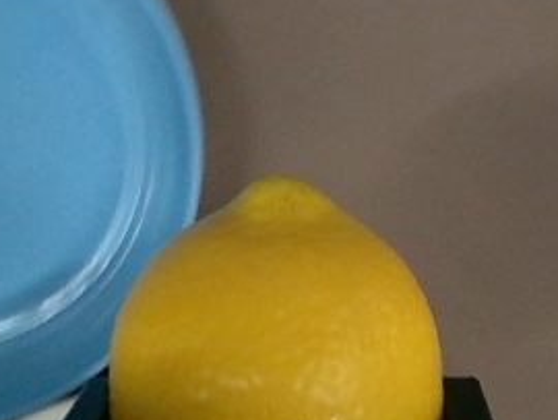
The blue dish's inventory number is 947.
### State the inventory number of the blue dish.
The blue dish's inventory number is 947.

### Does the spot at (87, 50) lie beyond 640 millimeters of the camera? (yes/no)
no

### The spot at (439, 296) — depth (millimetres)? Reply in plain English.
That's 301 millimeters.

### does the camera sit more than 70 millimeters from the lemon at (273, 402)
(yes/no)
yes

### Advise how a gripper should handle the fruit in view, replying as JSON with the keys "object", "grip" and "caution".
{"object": "lemon", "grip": "close the jaws on opposite sides of its widest part", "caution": "use moderate force so the peel isn't bruised or punctured"}

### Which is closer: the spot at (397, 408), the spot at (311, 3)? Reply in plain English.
The spot at (397, 408) is nearer the lens.

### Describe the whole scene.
A yellow lemon fills the bottom centre of the photo, with dark parts that look like gripper fingers just visible on either side of it. Part of a shiny blue plate or shallow dish is at the left. Both are seen against a plain brownish-grey surface.

